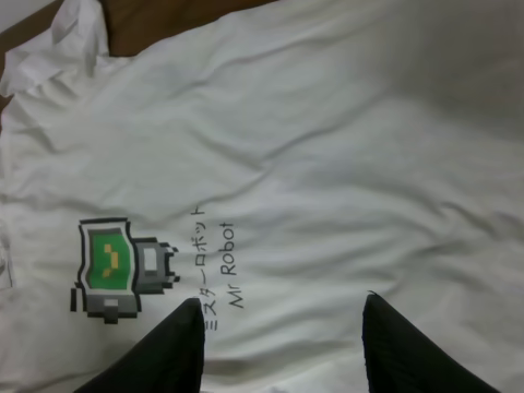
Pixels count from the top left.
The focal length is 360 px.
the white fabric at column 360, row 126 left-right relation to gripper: right
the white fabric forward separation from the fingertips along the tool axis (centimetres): 20.7
